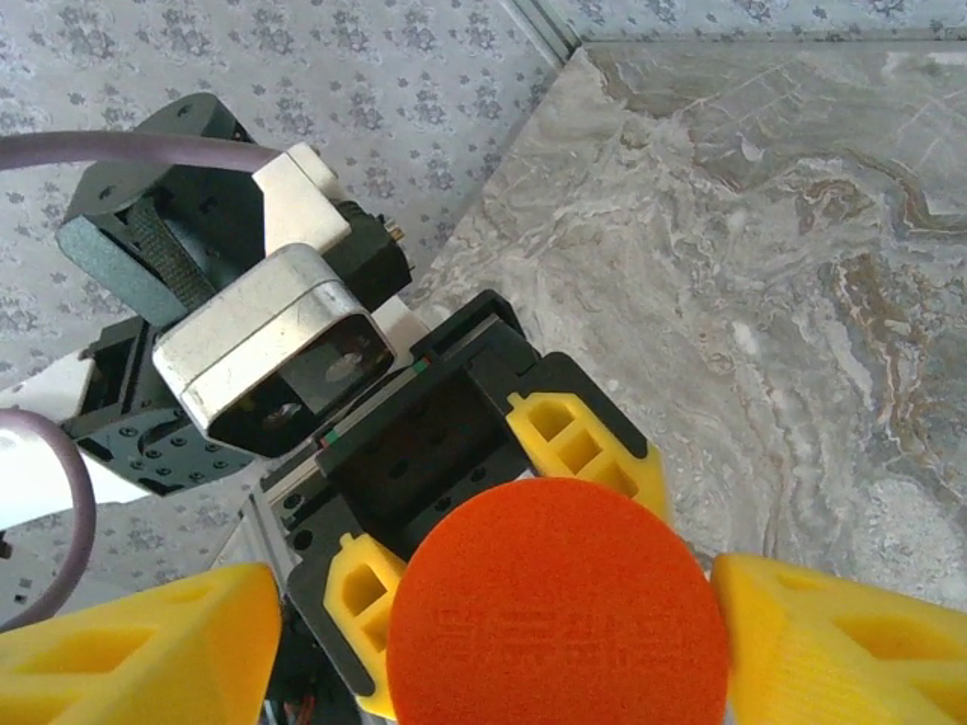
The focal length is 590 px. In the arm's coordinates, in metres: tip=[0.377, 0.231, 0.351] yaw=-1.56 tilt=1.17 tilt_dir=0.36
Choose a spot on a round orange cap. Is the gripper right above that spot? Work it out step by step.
Round orange cap: at (559, 604)
Where the gripper would land: (492, 586)
Error right in the picture ~ 0.012 m
Error up in the picture ~ -0.005 m
Picture right, in the arm's axes = (cos(yaw), sin(yaw)) = (cos(-1.56), sin(-1.56)) = (0.011, -1.000)
Picture up, in the arm's axes = (-sin(yaw), cos(yaw)) = (1.000, 0.011)
Move = error right * picture right + error up * picture up = 0.012 * (0.011, -1.000) + (-0.005) * (1.000, 0.011) = (-0.005, -0.012) m
Target = tip + move = (0.377, 0.231) + (-0.005, -0.012) = (0.372, 0.219) m
Distance to move = sqrt((-0.005)**2 + (-0.012)**2) = 0.013 m
Lined up (within 0.02 m)? 0.013 < 0.02, so yes
